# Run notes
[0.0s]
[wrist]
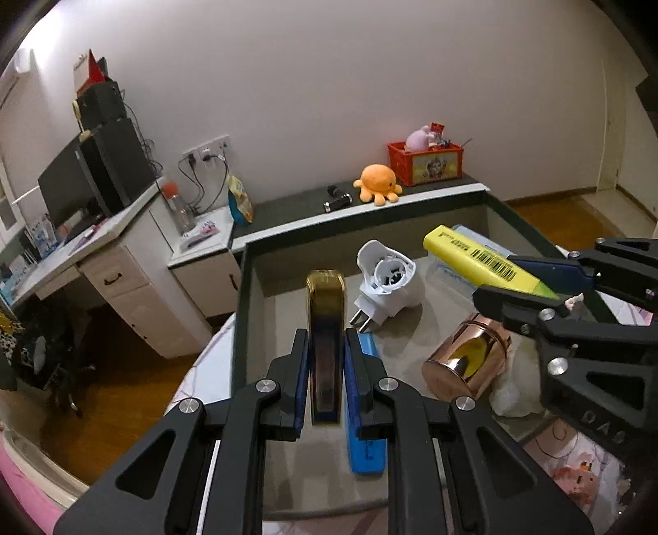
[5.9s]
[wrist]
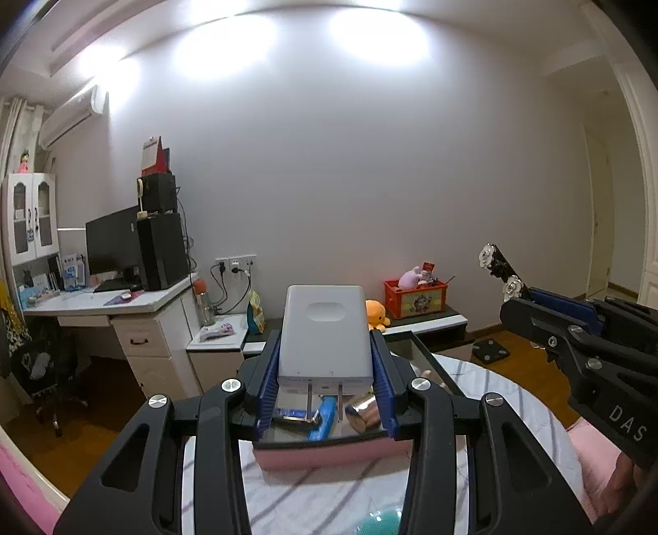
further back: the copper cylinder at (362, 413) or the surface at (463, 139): surface at (463, 139)
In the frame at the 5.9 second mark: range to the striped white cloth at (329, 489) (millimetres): 213
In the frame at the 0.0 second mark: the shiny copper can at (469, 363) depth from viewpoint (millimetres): 121
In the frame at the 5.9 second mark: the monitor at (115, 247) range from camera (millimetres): 1146
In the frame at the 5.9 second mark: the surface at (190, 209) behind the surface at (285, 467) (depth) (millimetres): 1064
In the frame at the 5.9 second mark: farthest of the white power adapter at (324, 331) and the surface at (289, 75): surface at (289, 75)
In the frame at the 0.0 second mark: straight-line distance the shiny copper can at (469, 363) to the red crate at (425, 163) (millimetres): 1091
